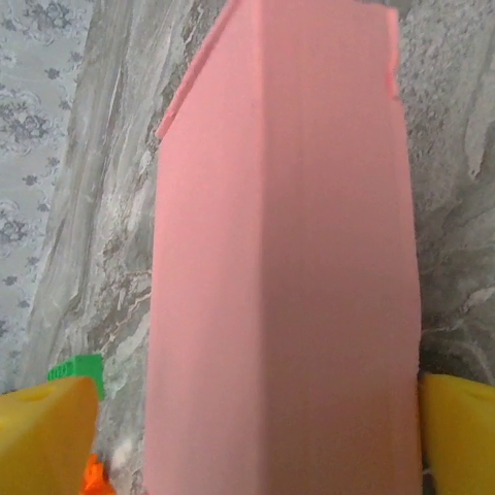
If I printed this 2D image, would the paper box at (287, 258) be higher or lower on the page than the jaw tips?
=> The paper box at (287, 258) is higher in the 2D image.
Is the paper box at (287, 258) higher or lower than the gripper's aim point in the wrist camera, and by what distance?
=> A correction of 36 mm up.
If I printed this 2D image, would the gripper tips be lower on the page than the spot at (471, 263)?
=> Yes.
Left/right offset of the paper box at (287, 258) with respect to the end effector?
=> Approximately 6 mm to the right.
